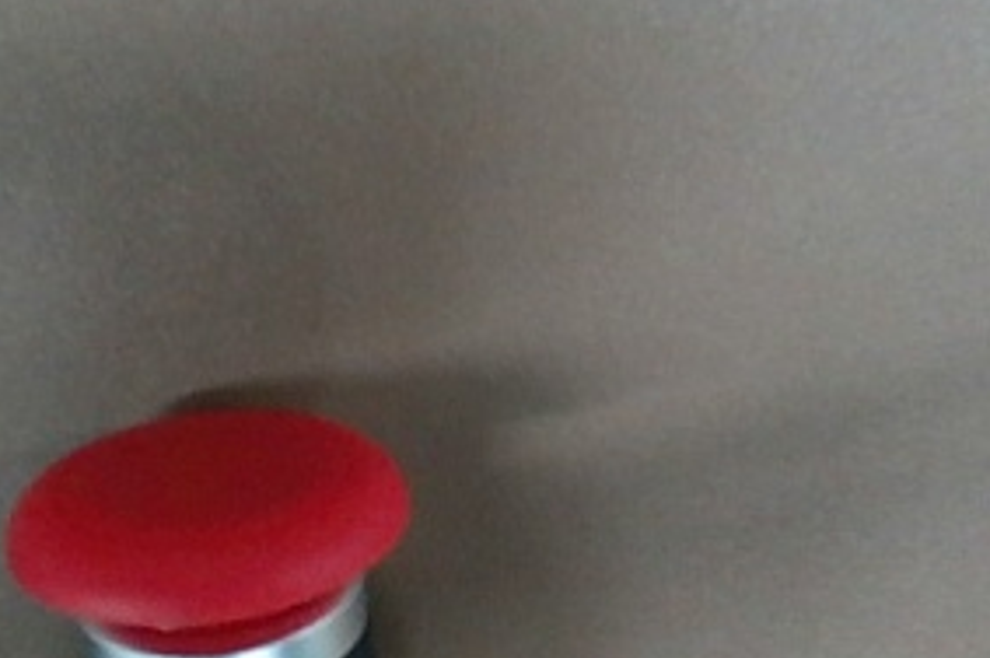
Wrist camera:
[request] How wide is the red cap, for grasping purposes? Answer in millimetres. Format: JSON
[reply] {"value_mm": 39}
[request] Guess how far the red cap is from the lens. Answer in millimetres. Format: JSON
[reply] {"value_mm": 128}
